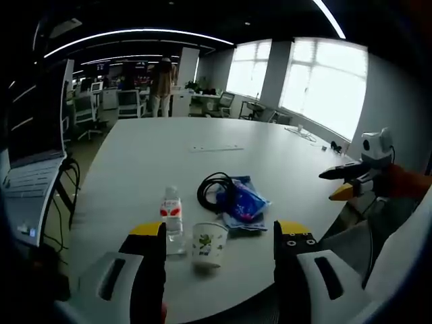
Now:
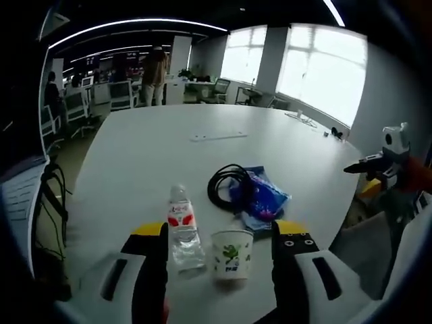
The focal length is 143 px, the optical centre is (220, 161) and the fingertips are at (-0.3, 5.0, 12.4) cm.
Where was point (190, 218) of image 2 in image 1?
[177, 211]
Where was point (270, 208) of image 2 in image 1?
[250, 212]
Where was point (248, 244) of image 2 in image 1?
[221, 236]
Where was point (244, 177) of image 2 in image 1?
[229, 184]
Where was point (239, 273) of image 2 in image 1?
[211, 258]
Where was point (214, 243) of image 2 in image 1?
[194, 233]
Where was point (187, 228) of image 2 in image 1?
[174, 218]
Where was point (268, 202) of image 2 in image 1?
[250, 206]
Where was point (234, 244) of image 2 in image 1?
[208, 234]
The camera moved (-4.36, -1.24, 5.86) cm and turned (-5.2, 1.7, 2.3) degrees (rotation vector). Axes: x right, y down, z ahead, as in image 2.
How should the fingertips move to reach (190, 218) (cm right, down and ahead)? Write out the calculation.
Match in image 1: (177, 211)
Lens distortion: small
Corrected for the turn = (177, 211) rotated by (5.2, -1.7, -2.3) degrees = (175, 199)
Parallax in y = 199 - 218 = -19 px
Pixels from centre = 199 - 161 = 38 px
Depth = (focal length * move down - pixels from centre * move ahead) / parallax = (143 * (-1.24) - 38 * 5.86) / (-19) = (-177.32 - 222.68) / (-19) = -400 / (-19) = 21.1 cm
Right of the camera ~ -4.7 cm
Down from the camera ~ 9.1 cm
Offset = (right, down, depth) - fingertips = (-4.7, 9.1, 21.1) - (-0.3, 5.0, 12.4) = (-4.4, 4.1, 8.7) cm
Between the fingers? no
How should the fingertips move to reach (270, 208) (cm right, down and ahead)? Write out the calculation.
Match in image 1: (250, 212)
Lens distortion: too large to triangulate
Depth by eye ~ 29.2 cm
Right of the camera ~ 11.2 cm
Down from the camera ~ 10.6 cm
Offset = (right, down, depth) - fingertips = (11.2, 10.6, 29.2) - (-0.3, 5.0, 12.4) = (11.5, 5.6, 16.8) cm
Between the fingers? no
